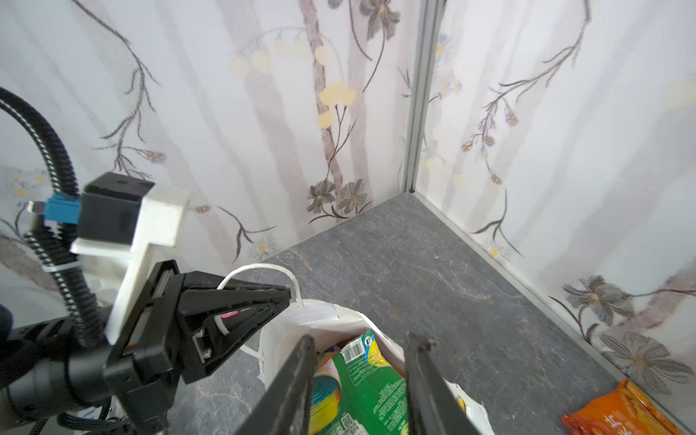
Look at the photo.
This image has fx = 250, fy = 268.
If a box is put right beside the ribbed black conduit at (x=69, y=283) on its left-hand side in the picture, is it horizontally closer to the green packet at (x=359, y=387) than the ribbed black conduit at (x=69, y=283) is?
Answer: no
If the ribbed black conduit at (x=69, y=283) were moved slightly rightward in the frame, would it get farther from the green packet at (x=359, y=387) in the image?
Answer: no
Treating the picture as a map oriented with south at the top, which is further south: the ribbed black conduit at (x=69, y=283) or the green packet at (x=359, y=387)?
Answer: the ribbed black conduit
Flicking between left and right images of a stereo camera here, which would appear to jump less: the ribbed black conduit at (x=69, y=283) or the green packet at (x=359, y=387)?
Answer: the green packet
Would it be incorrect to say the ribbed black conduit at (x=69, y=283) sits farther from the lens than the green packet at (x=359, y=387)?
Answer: yes
